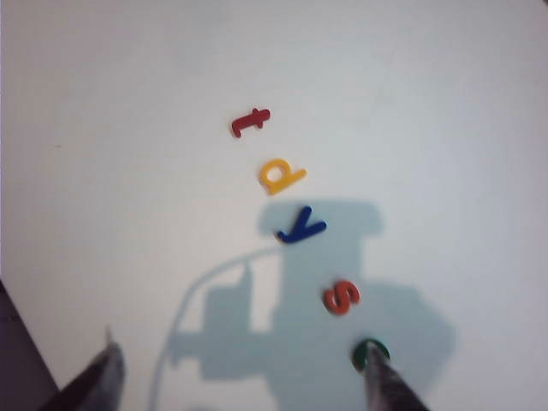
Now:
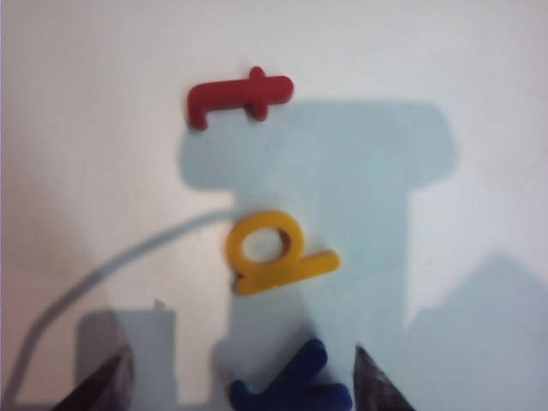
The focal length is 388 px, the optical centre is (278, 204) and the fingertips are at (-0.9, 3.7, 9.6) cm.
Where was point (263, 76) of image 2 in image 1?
[257, 111]
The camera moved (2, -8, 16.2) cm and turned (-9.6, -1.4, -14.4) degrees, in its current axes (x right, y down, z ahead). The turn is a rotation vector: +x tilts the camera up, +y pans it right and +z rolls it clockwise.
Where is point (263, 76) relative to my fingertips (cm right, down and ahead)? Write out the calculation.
Same point in image 1: (257, 111)
Lens distortion: small
Corrected for the turn = (257, 111) rotated by (9.6, 1.4, 14.4) degrees = (299, 38)
Disparity in y = 38 - 76 = -38 px
Pixels from centre = 38 - 204 = -166 px
Depth = (focal length * move down - pixels from centre * move ahead) / disparity = (388 * (-8) - (-166) * 16.2) / (-38) = (-3104 - (-2689.2)) / (-38) = -414.8 / (-38) = 10.9 cm
Right of the camera = (x - centre x) * depth / focal length = (263 - 278) * 10.9 / 388 = -0.4 cm
Down from the camera = (y - centre y) * depth / focal length = (76 - 204) * 10.9 / 388 = -3.6 cm
From the fingertips = (right, down, depth) - fingertips = (-0.4, -3.6, 10.9) - (-0.9, 3.7, 9.6) = (0.5, -7.3, 1.3) cm
Between the fingers? no
